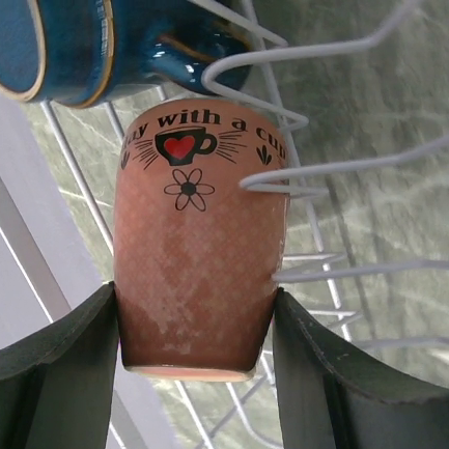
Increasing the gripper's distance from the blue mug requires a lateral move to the right.
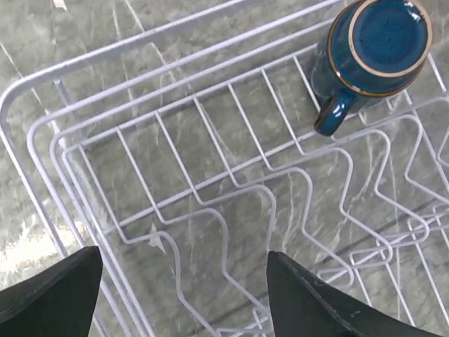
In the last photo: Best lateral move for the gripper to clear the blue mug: left.
